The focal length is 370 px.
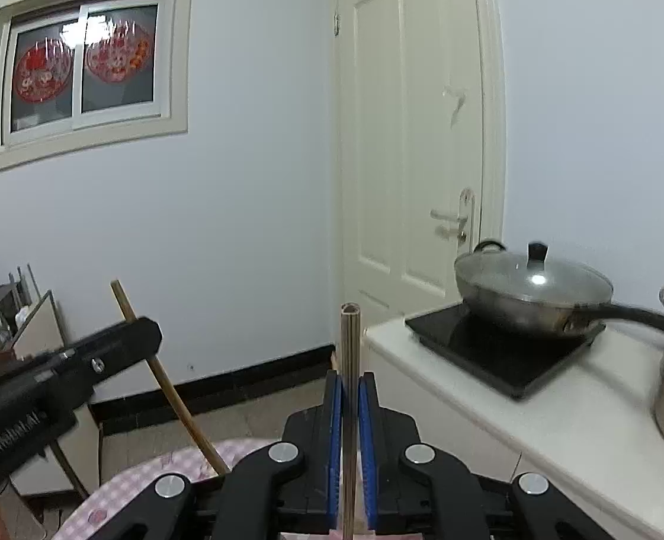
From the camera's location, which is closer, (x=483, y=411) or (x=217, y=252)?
(x=483, y=411)

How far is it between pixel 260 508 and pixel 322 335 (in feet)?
6.414

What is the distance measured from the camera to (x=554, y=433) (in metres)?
0.401

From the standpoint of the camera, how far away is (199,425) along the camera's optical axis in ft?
5.012

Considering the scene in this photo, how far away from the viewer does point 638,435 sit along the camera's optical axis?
0.350m

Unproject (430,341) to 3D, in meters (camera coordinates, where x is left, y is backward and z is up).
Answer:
(-0.172, -0.618, -0.123)

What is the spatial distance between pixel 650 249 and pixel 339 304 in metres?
1.508

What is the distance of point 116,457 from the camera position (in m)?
1.281

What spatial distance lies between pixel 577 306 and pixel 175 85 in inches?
63.38

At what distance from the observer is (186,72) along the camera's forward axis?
1.340m

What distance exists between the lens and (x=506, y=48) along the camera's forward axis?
0.783m

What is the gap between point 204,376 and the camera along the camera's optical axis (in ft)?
5.662

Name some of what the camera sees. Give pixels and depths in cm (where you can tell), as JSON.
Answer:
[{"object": "wooden chopstick", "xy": [170, 386]}, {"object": "lidded wok", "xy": [532, 284], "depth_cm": 60.4}, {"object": "induction hob", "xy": [497, 350], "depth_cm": 55.9}, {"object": "metal chopstick", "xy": [348, 438]}, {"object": "white counter", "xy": [555, 438], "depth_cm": 39.1}, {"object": "white door", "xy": [407, 141], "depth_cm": 123.5}]

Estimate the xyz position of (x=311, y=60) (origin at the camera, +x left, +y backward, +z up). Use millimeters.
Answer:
(107, -1560, 1011)

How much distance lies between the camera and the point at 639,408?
403mm

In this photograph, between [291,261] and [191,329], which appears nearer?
[191,329]

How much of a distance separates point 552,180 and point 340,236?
44.55 inches

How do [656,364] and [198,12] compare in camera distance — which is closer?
[656,364]
